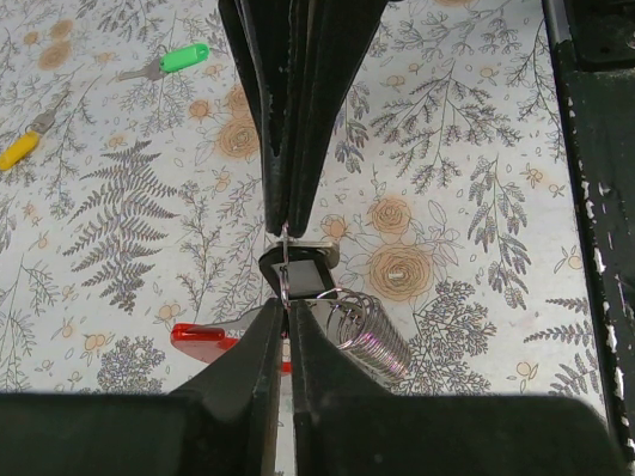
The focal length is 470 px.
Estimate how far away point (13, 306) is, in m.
0.362
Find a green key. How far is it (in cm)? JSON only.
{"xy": [183, 60], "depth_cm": 42.8}
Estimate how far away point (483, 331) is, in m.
0.271
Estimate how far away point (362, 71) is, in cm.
37.5
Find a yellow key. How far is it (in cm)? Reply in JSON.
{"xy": [19, 151], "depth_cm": 42.9}
